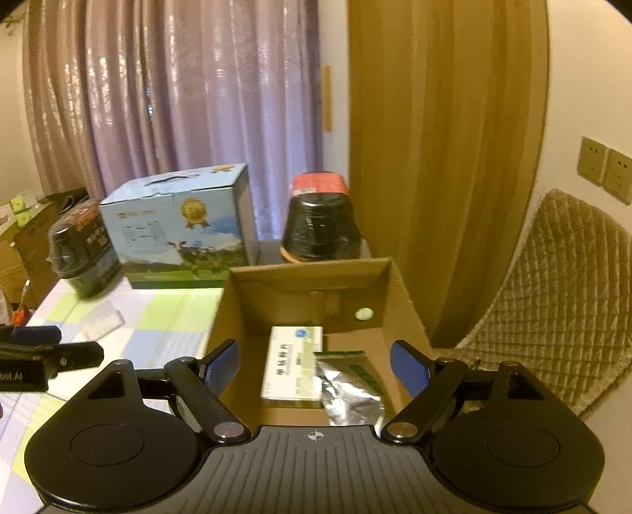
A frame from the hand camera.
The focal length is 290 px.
**Question:** Distance, the point at 311,461 to the point at 362,209? I need it in inches. Leave out the unit.
**Answer:** 23.5

**Question:** Tell me if the white box @ 294,366 is nearer to the camera than 9 in. Not visible? Then just say missing.
**Answer:** no

**Question:** Are the camera and the point at 316,256 separated by more than 6.9 in?
**Answer:** yes

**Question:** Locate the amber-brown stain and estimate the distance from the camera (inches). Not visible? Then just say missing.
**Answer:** missing

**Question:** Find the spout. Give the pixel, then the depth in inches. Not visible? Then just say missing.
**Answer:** missing

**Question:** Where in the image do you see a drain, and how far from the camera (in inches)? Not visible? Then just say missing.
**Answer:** missing

